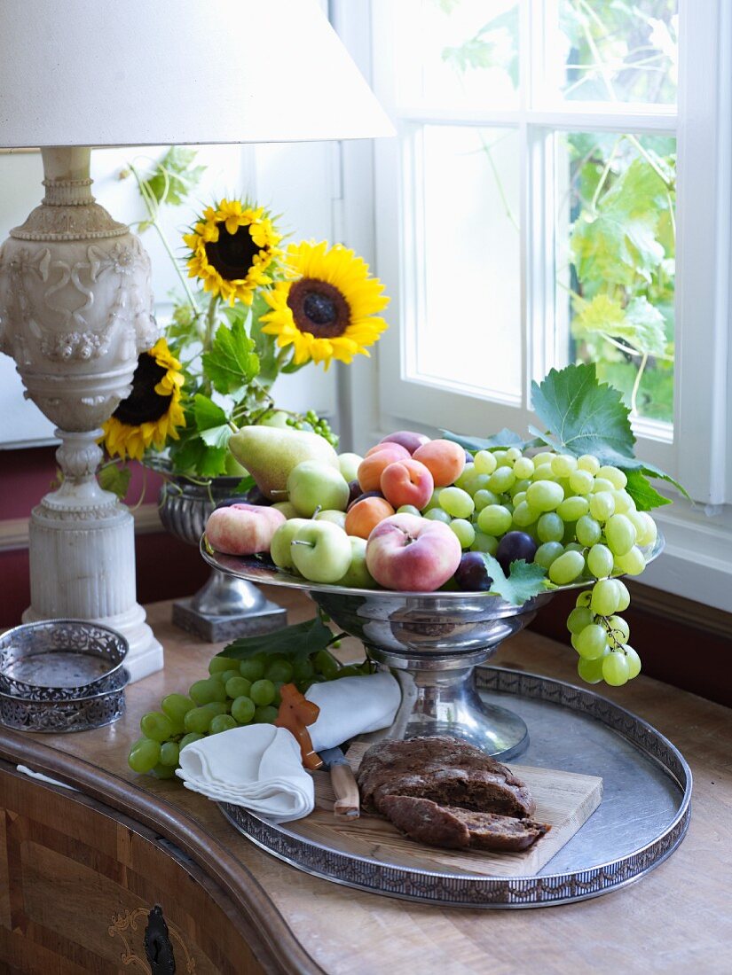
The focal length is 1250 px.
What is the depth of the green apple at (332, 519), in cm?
110.3
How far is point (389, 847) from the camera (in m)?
1.004
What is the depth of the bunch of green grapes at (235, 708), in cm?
115.6
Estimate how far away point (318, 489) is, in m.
1.134
